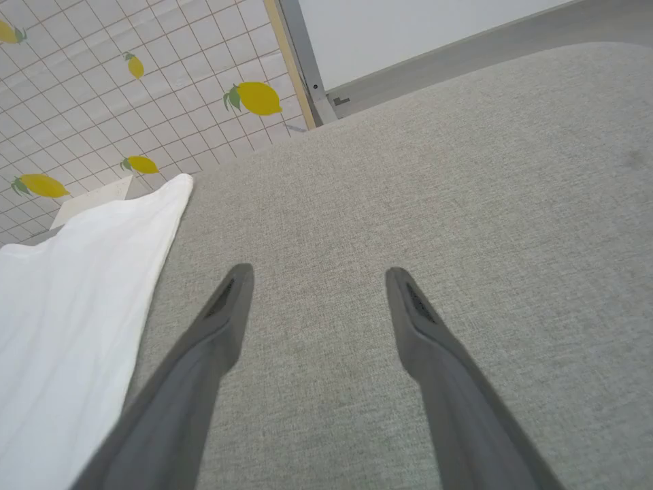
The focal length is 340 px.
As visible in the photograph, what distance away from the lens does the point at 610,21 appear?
34.56 inches

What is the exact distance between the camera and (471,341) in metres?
0.148

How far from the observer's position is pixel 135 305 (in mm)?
201

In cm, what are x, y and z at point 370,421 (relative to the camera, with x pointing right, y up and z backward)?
(1.8, -7.3, -13.8)

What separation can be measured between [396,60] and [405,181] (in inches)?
33.33

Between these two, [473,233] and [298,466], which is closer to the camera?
[298,466]

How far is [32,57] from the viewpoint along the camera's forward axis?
1.931 feet

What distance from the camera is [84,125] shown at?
2.306 ft

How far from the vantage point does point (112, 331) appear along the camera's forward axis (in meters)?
0.194

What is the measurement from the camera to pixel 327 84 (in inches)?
36.12

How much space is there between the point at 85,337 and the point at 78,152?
0.752 m

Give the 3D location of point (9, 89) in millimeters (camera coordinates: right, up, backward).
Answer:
(-647, 319, -619)

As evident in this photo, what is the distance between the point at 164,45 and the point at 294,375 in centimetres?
71.7

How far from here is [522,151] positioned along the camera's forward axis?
218 mm

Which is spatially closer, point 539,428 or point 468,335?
point 539,428

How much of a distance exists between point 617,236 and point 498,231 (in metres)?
0.053

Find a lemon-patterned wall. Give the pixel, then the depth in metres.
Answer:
[41, 82], 0.624 metres

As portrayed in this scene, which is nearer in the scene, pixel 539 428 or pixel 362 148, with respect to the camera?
pixel 539 428
